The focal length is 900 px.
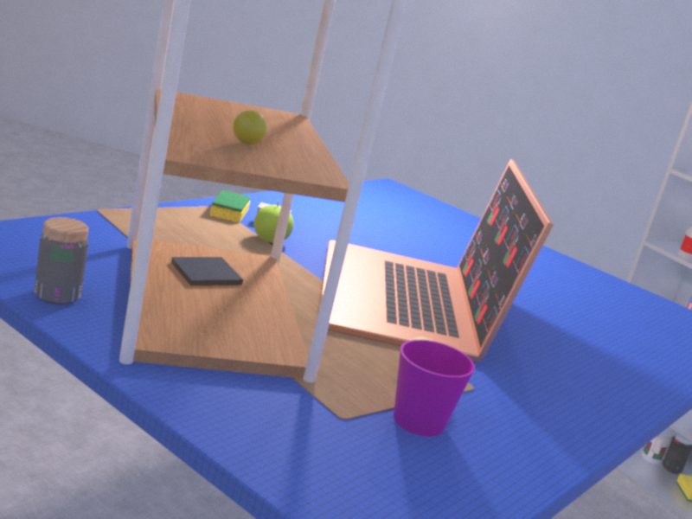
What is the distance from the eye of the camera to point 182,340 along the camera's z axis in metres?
1.120

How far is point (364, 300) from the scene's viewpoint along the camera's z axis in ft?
4.540

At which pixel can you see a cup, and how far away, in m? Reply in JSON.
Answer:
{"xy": [426, 389], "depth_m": 1.039}

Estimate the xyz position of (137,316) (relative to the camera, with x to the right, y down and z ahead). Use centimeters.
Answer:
(-24.3, 6.6, 104.9)

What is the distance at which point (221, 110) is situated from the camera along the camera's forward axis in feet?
4.201

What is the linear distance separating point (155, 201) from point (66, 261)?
21.9 cm

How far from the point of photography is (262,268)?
1.399 meters

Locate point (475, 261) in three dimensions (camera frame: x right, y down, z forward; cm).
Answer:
(21.8, 0.4, 151.2)

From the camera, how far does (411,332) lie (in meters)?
1.311

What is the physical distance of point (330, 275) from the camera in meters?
1.078

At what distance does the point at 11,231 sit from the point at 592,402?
89.4cm

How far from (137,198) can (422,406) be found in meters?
0.581

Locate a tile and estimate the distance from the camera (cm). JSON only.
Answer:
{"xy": [207, 271], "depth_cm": 131.7}

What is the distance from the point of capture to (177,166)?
996mm

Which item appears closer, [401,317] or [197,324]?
[197,324]

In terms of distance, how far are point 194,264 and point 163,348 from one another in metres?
0.261

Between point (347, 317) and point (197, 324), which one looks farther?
point (347, 317)

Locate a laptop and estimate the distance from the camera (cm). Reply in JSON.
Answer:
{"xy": [441, 291], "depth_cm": 149.1}

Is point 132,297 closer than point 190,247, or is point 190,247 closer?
point 132,297

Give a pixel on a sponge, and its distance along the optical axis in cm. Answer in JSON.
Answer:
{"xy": [230, 206], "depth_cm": 161.0}

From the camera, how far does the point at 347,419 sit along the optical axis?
1.066 metres
